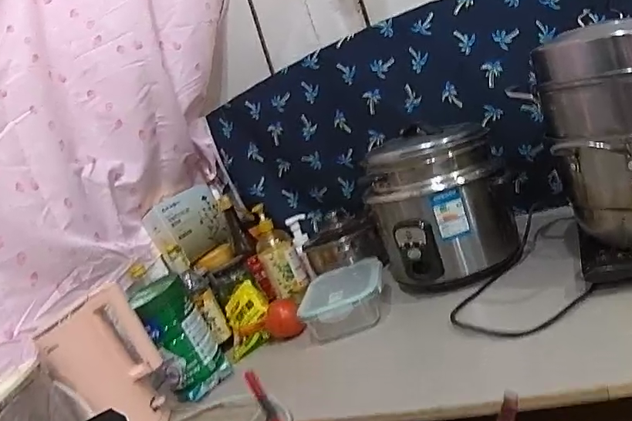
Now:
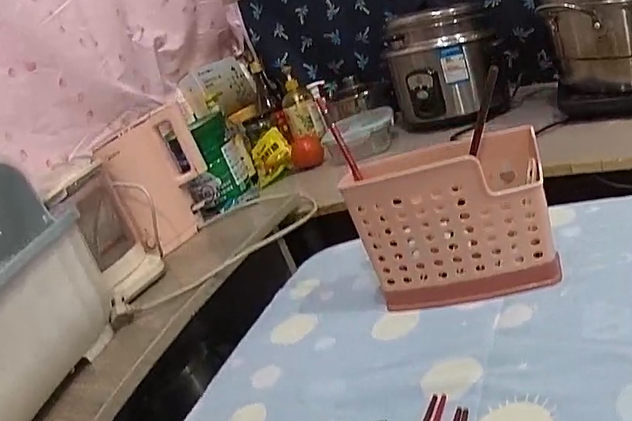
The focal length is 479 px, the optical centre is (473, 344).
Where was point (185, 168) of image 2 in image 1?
[138, 360]
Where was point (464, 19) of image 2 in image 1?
[460, 152]
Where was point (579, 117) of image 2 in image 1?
[608, 284]
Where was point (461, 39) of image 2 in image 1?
[458, 179]
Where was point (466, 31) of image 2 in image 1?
[464, 167]
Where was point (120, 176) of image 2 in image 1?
[64, 375]
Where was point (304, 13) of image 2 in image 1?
[278, 132]
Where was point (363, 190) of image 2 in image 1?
out of view
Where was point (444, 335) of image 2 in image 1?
out of view
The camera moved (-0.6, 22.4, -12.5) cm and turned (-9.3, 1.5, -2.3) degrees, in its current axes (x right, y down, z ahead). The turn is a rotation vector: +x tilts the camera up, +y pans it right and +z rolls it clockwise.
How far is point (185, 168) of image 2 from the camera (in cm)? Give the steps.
Same point in image 1: (138, 360)
Lens distortion: too large to triangulate
Depth by eye ≈ 72.3 cm
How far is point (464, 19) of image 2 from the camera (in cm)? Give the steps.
Same point in image 1: (460, 152)
Lens distortion: too large to triangulate
Depth by eye ≈ 80.1 cm
